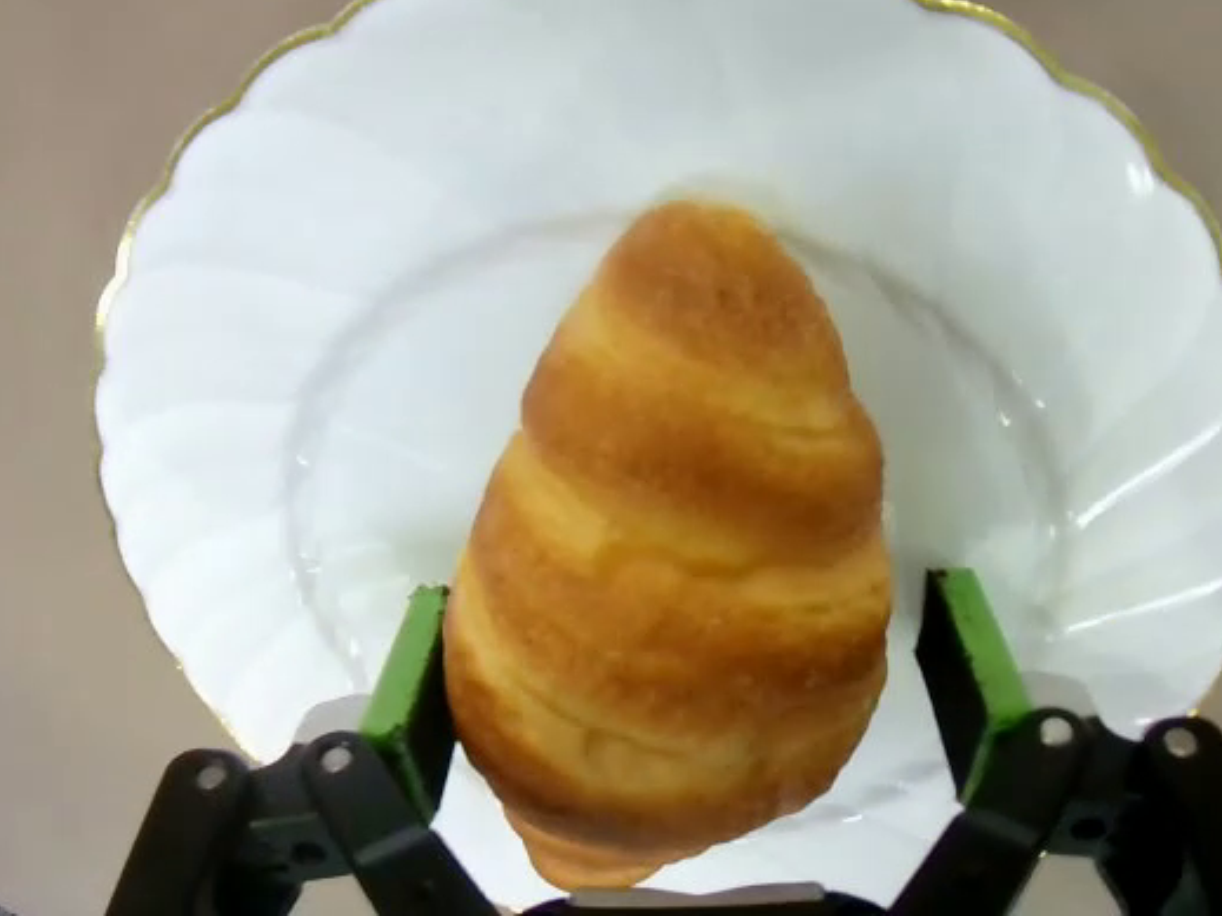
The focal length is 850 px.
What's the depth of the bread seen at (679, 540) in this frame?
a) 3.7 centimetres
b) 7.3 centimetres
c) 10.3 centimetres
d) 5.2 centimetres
c
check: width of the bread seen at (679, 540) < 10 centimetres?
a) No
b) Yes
b
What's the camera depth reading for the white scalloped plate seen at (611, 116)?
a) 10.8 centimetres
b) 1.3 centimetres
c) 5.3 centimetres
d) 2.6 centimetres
a
